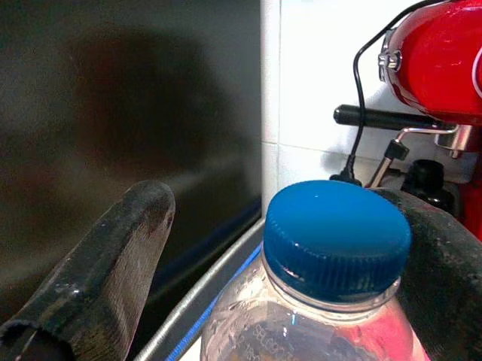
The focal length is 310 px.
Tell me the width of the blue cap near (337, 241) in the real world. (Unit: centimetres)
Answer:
3.1cm
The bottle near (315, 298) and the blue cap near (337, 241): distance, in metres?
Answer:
0.014m
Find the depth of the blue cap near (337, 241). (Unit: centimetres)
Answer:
6.2cm
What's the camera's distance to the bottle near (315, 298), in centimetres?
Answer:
6.4cm
